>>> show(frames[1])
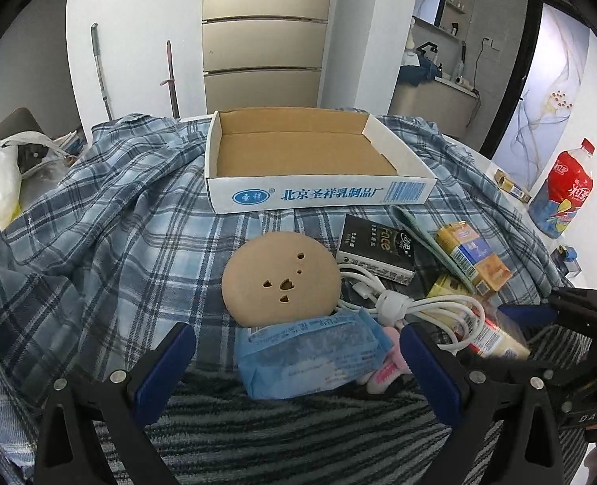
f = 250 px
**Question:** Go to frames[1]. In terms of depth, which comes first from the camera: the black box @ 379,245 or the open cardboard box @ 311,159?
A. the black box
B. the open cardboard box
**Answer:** A

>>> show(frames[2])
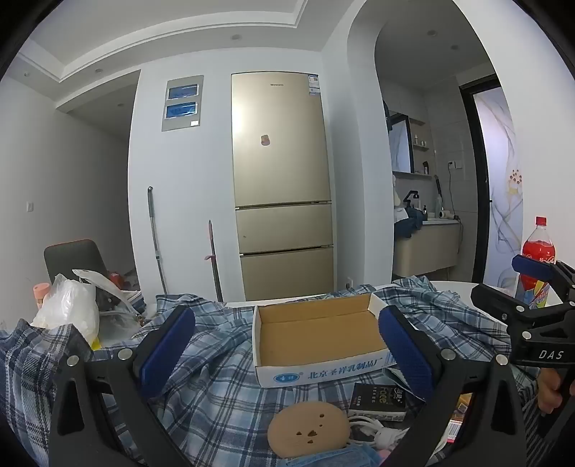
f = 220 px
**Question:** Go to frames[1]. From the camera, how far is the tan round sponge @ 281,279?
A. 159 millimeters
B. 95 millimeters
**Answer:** A

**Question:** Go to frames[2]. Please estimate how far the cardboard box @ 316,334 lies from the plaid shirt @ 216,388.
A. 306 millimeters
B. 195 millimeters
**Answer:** B

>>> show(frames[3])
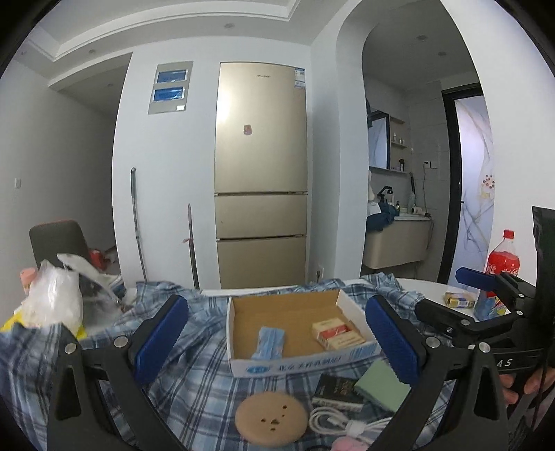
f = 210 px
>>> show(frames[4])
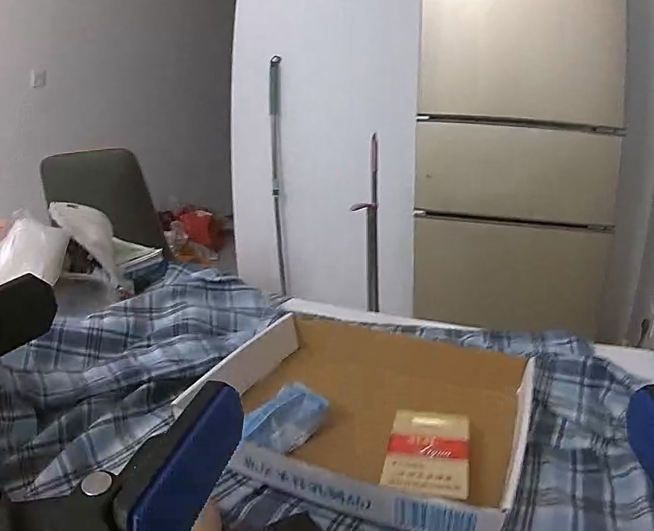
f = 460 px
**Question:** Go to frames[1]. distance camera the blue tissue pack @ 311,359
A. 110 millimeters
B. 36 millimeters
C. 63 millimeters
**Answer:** A

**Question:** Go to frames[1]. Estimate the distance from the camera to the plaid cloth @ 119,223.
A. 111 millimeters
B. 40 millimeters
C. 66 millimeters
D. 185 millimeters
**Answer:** D

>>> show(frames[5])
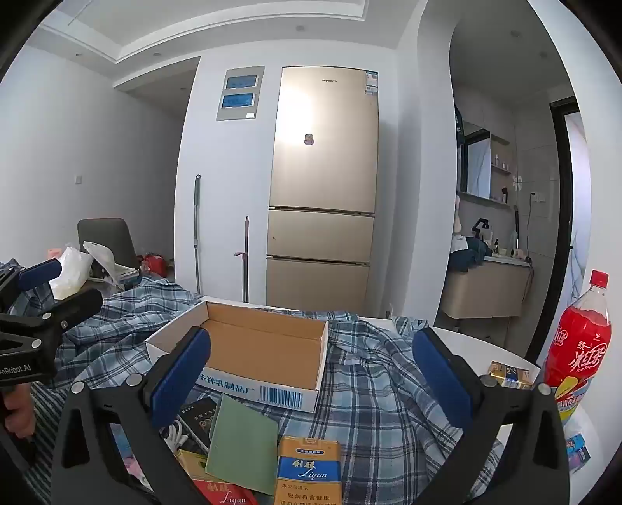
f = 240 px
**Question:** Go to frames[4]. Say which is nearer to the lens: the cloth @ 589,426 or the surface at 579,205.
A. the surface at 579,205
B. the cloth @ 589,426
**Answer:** B

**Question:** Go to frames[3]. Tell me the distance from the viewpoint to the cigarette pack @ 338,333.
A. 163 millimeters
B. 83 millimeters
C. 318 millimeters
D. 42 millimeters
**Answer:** C

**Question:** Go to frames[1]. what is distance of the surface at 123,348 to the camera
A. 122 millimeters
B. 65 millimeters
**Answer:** A

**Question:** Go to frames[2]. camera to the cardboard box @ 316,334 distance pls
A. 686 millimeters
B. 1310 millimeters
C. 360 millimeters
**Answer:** C

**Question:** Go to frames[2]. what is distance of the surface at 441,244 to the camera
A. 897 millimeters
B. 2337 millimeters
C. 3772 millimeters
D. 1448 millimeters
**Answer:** D

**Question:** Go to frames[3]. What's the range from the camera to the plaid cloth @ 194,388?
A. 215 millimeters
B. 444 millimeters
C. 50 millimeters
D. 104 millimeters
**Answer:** A

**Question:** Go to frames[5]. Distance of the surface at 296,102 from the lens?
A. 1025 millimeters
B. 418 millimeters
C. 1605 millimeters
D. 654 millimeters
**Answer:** A

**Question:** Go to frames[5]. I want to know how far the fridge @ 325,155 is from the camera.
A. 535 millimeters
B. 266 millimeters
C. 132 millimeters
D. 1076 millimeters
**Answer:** D

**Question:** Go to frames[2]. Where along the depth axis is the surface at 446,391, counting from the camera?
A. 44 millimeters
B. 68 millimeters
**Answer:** A

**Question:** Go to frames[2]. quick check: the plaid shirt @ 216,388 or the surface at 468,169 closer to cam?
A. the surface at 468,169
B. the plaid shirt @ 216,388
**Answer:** B

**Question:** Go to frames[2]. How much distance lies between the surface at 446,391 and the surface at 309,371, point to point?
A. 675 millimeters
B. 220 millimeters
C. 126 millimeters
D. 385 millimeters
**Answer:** B

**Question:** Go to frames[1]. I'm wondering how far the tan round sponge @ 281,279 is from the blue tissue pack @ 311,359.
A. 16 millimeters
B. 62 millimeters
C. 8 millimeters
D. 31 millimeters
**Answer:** B

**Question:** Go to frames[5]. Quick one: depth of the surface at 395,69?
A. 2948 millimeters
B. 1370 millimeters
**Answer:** B

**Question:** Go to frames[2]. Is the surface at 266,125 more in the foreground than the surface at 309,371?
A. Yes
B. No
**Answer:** B

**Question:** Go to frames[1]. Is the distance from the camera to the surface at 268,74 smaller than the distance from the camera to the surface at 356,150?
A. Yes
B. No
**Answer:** B

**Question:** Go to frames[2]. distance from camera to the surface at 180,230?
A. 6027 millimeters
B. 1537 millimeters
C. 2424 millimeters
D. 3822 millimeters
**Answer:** B

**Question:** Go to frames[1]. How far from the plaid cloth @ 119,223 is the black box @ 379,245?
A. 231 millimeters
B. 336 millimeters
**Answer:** A

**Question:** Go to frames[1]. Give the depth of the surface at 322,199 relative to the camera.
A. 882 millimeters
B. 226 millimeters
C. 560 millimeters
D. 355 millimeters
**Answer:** B

